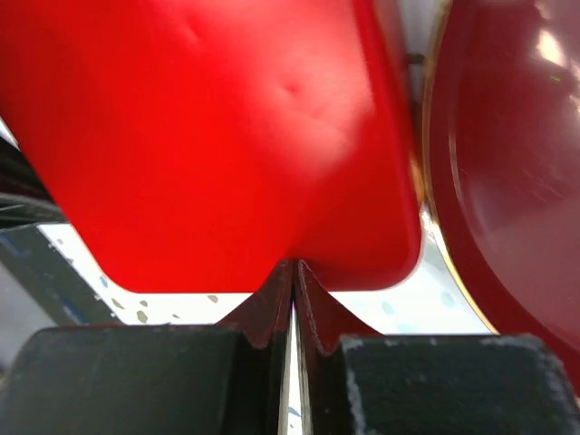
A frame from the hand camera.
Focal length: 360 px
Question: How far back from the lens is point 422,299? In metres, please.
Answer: Approx. 0.205 meters

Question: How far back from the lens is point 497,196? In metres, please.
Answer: Approx. 0.160 meters

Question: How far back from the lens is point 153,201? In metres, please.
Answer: Approx. 0.162 meters

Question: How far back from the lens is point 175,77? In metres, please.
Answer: Approx. 0.127 meters

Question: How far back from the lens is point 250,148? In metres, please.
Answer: Approx. 0.131 meters

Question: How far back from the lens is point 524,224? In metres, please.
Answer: Approx. 0.161 meters

